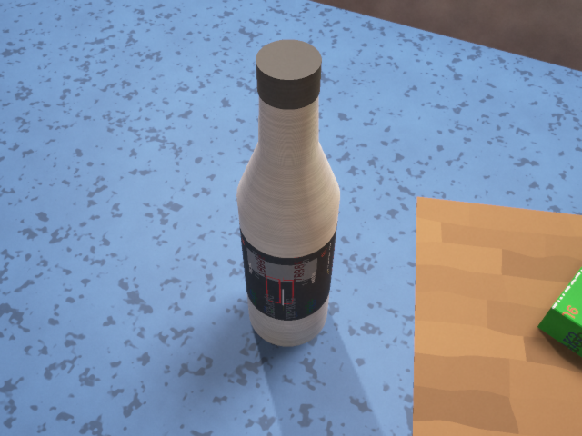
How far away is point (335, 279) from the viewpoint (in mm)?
463

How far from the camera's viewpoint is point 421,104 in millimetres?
593

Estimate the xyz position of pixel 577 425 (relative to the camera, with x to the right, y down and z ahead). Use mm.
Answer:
(193, 140, 392)

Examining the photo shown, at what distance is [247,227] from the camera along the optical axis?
33.2 centimetres

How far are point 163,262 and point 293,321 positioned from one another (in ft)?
0.440

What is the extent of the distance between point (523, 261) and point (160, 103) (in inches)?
14.79

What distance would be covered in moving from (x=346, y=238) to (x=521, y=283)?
0.468 ft

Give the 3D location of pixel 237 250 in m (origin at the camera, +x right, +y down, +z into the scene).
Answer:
(-0.044, 0.027, 0.480)

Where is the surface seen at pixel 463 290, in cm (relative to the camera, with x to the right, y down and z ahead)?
(13.5, 5.7, 45.7)

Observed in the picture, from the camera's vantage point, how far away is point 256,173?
308 millimetres

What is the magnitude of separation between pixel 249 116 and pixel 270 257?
27.3 centimetres

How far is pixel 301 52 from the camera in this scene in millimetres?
267

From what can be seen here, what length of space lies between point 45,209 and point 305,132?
0.315m

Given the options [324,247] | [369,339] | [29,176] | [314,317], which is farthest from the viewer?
[29,176]

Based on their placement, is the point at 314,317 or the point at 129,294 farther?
the point at 129,294

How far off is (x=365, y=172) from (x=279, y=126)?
268 mm

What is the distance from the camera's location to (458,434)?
0.387 m

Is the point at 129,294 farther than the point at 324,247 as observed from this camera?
Yes

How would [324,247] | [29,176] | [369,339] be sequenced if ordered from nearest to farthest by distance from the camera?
[324,247], [369,339], [29,176]

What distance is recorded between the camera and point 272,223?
31.6 cm

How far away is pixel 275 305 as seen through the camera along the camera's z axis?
1.252 feet

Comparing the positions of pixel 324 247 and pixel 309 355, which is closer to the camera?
pixel 324 247

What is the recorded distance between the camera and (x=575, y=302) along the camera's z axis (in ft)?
1.361
